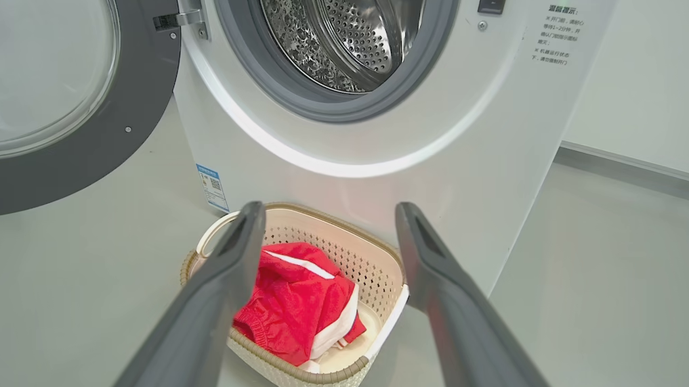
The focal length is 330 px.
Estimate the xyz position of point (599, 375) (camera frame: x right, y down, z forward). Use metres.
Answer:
(0.360, 0.259, 0.495)

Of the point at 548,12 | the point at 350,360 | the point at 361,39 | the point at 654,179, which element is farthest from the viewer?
the point at 654,179

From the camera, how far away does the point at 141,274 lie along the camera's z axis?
0.587 metres

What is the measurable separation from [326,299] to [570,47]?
0.396 m

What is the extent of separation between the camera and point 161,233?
26.42 inches

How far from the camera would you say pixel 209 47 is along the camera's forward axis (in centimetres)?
47.4

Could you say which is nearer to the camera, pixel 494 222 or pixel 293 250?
pixel 494 222

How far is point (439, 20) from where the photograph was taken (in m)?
0.320

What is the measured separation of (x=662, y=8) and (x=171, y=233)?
3.538 feet

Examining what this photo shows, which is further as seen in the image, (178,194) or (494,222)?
(178,194)

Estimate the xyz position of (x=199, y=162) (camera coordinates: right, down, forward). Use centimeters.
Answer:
(-28.4, -5.9, 62.8)

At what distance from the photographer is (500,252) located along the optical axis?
420mm

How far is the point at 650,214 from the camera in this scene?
78.2cm

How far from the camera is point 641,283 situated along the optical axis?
630 mm

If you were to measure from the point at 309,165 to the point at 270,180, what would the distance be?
0.308 feet

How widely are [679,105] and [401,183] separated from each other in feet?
2.391

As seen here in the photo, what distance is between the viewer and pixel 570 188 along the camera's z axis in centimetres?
85.2

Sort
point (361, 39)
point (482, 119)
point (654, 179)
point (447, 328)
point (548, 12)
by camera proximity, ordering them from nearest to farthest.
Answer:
1. point (447, 328)
2. point (548, 12)
3. point (482, 119)
4. point (361, 39)
5. point (654, 179)

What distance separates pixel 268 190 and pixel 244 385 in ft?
0.961

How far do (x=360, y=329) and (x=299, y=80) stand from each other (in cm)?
38.4

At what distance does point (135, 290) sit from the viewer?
55.9 centimetres

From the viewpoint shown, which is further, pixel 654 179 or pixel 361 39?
pixel 654 179

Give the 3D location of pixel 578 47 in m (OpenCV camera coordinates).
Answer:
(0.187, -0.118, 0.273)
